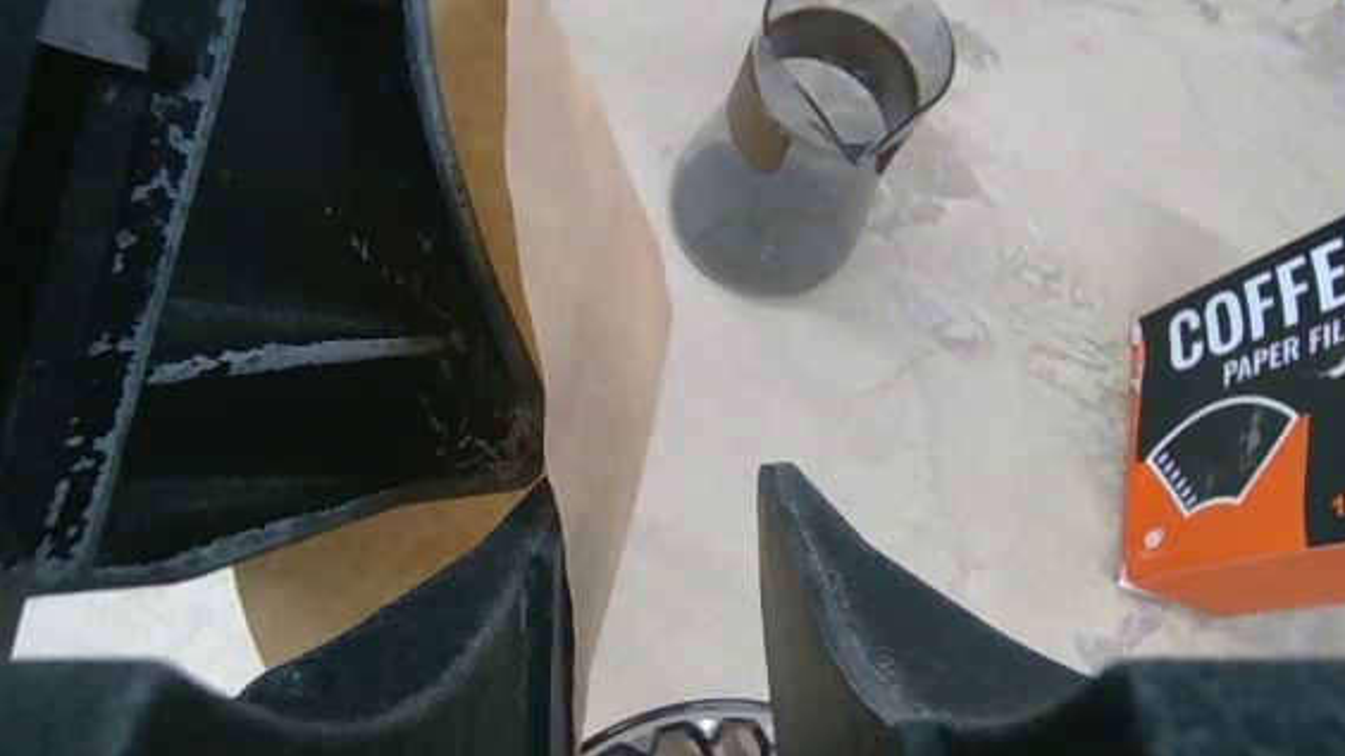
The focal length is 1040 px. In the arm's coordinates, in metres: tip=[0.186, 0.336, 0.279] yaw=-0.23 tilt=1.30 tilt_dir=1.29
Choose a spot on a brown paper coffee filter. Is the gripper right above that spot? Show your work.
Brown paper coffee filter: at (387, 552)
Spot straight below the gripper: (549, 689)
Error right in the image ≈ -0.040 m
Error up in the image ≈ -0.008 m, ignoring height (the point only appears above the landing spot because of the viewpoint)
Image right, in the arm's axes = (cos(yaw), sin(yaw)) = (cos(-0.23), sin(-0.23)) = (0.974, -0.228)
Image up, in the arm's axes = (-sin(yaw), cos(yaw)) = (0.228, 0.974)
Move = error right × image right + error up × image up = -0.040 × (0.974, -0.228) + (-0.008) × (0.228, 0.974) = (-0.041, 0.001) m
Target = tip + move = (0.186, 0.336) + (-0.041, 0.001) = (0.145, 0.337) m
Distance to move = √((-0.041)² + 0.001²) = 0.041 m
Lined up (within 0.02 m)? 0.041 ≥ 0.02, so no
